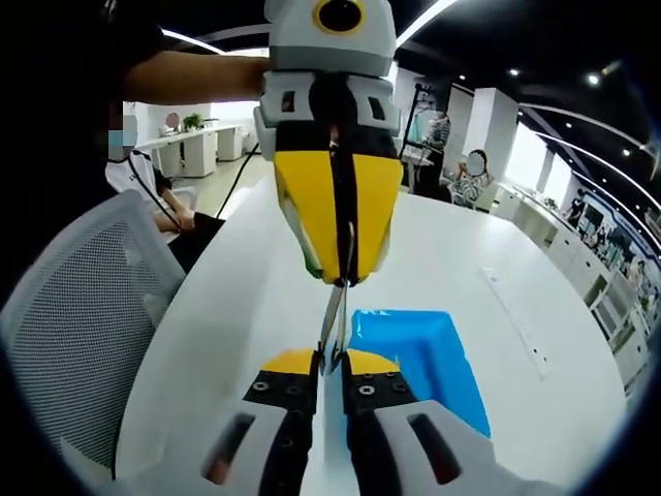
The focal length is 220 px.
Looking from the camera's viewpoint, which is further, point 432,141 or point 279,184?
point 432,141

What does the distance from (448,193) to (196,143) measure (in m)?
3.414

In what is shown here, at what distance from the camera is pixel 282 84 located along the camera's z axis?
0.095 metres

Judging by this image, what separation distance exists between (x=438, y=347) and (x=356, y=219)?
235mm

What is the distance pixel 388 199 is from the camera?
7.5 cm

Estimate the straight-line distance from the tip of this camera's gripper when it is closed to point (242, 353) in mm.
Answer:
141

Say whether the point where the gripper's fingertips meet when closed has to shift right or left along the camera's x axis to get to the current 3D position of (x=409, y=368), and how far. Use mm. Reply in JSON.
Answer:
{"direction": "right", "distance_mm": 87}

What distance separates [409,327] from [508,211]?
3161 mm

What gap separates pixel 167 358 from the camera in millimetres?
175

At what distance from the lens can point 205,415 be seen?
0.139m

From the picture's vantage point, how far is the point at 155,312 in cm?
22.6

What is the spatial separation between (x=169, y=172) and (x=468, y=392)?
4036 mm

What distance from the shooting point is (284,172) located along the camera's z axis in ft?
0.233

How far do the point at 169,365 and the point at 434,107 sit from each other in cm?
208.7

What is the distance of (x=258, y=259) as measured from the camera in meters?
0.345

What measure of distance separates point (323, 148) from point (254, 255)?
1.006 feet

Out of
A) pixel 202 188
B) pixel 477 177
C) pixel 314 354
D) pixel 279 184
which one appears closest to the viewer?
pixel 279 184

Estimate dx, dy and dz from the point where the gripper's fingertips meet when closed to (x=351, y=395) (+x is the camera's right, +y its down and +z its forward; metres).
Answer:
(0.003, -0.010, -0.059)

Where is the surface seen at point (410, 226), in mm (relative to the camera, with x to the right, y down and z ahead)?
(205, -67, 540)

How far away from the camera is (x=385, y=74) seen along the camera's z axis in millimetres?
105

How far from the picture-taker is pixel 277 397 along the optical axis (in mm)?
62

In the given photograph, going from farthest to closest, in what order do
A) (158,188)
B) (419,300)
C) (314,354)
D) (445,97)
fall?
1. (445,97)
2. (158,188)
3. (419,300)
4. (314,354)

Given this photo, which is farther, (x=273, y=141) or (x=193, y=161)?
(x=193, y=161)

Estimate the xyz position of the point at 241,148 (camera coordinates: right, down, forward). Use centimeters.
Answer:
(-176.8, -204.1, 367.0)

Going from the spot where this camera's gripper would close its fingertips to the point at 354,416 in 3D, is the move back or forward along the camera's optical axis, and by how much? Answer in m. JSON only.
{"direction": "back", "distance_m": 0.068}

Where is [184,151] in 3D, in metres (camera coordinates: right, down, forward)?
(-2.265, -1.558, 2.537)
